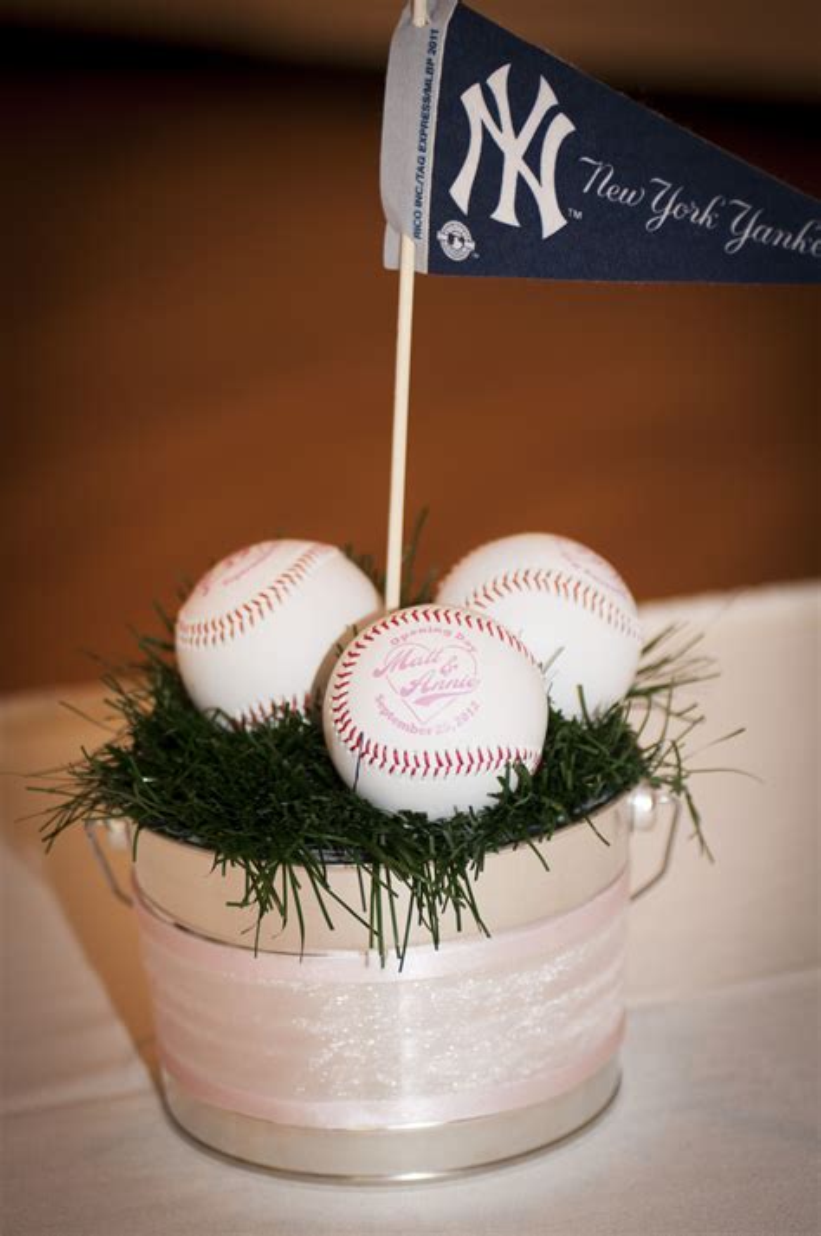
**Question:** To pick up the baseball @ (x=433, y=709), how wide is it across? No need to be exact.
**Answer:** 0.07 m wide.

**Question:** please estimate depth for the baseball @ (x=433, y=709)
No need to be exact.
**Answer:** I'd estimate 0.76 m.

**Question:** In this picture, how far from the camera is the metal tin bucket? No need to be exact.
**Answer:** It's 0.78 m away.

